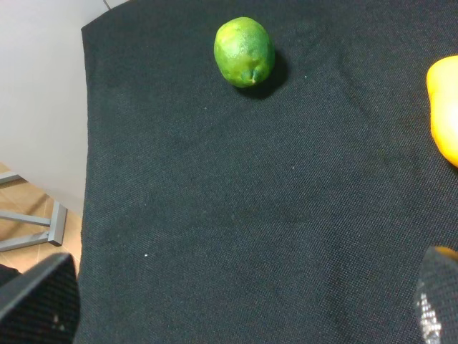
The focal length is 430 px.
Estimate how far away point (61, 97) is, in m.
0.769
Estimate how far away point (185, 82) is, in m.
0.511
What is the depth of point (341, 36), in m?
0.481
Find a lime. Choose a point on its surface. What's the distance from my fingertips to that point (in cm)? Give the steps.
Where the fingertips would meet: pixel (245, 280), depth ≈ 12.4 cm
Lime: pixel (244, 51), depth ≈ 43.5 cm
Forward = object depth − fingertip depth = 43.5 − 12.4 = 31.1 cm
Right of the fingertips ≈ 0.8 cm
Down from the fingertips ≈ -15.3 cm
Distance = √(forward² + right² + down²) = √(31.1² + 0.8² + (-15.3)²) = 34.7 cm
